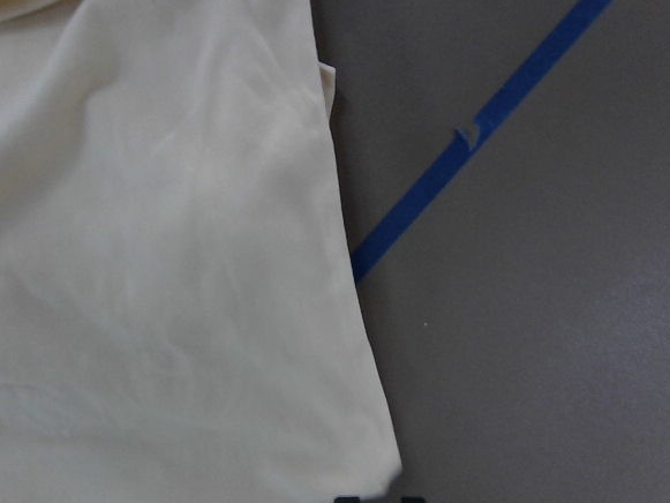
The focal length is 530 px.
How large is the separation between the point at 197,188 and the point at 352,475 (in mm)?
125

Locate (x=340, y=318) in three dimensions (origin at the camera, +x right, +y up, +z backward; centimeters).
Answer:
(0.2, -2.7, -21.2)

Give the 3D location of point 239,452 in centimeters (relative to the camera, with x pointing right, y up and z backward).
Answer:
(-3.8, -8.0, -21.5)

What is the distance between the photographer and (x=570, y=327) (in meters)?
0.218

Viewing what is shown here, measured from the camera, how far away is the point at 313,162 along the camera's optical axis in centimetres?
20.4

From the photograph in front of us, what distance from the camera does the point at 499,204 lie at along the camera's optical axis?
218 millimetres

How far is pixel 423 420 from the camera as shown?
21.8cm

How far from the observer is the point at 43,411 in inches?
8.35

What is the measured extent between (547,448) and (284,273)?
0.128m

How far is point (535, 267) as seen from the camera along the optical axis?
0.218 m

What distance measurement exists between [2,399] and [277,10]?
0.619 ft

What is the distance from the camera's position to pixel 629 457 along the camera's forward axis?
0.218 metres

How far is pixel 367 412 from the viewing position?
0.681 feet

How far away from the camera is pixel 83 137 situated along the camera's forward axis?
0.699ft

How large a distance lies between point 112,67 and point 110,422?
14.1 centimetres

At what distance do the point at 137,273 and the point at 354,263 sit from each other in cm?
8.6

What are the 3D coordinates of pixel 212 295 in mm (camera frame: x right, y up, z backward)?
(-48, -17, -211)

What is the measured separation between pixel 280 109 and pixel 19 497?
0.615 feet
